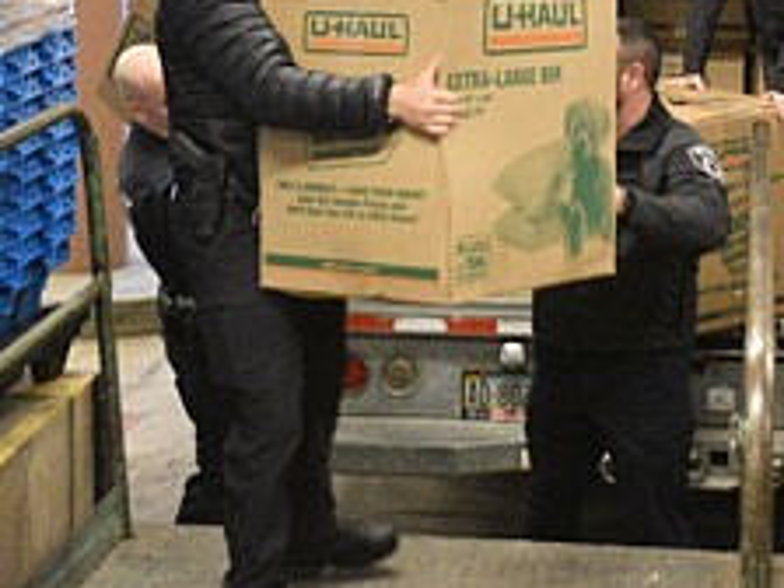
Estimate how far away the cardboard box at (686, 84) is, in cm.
753.1
